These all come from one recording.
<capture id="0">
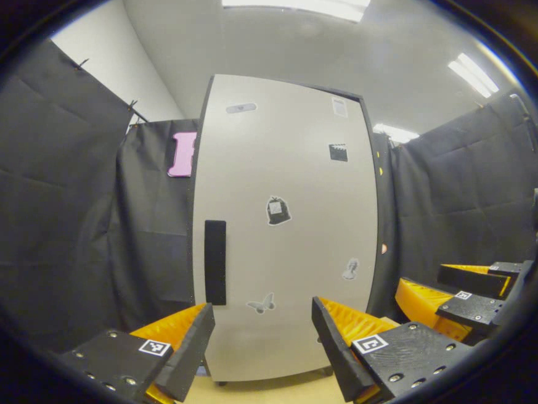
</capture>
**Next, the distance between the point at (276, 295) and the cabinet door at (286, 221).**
0.162 m

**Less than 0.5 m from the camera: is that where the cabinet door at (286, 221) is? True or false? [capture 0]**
True

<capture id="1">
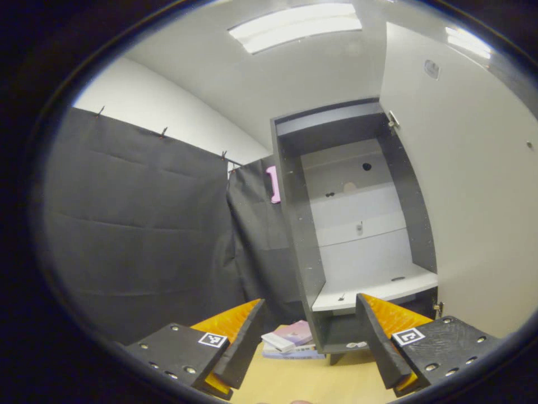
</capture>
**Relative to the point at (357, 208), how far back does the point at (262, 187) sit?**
0.706 m

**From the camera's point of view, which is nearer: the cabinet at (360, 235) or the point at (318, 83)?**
The cabinet at (360, 235)

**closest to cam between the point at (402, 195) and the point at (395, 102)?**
The point at (395, 102)

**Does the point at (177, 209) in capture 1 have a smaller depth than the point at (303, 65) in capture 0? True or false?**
True

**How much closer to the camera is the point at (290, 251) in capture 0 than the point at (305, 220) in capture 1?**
0.240 m

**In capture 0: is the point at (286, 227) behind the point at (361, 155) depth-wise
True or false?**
False

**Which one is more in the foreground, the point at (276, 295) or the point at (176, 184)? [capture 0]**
The point at (276, 295)

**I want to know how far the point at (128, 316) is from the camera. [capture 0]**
0.701 m

